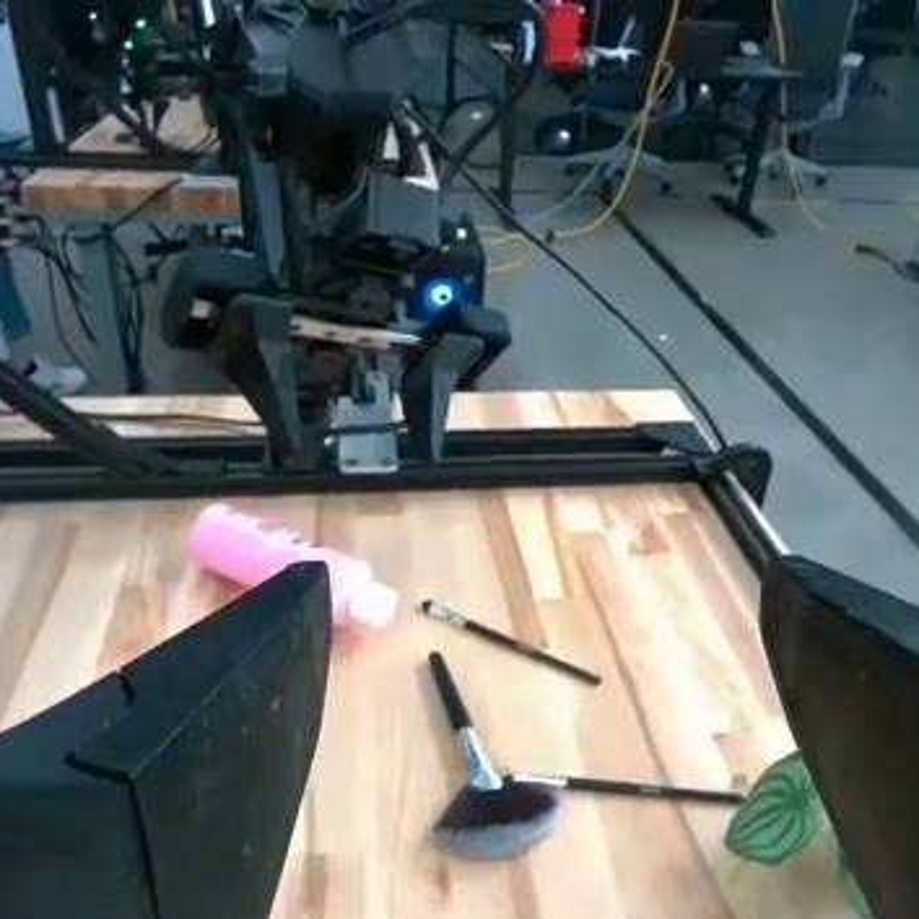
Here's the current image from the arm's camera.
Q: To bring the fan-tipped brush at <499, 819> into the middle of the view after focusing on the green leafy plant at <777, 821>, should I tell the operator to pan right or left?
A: left
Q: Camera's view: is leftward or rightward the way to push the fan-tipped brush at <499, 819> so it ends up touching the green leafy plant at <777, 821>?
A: rightward
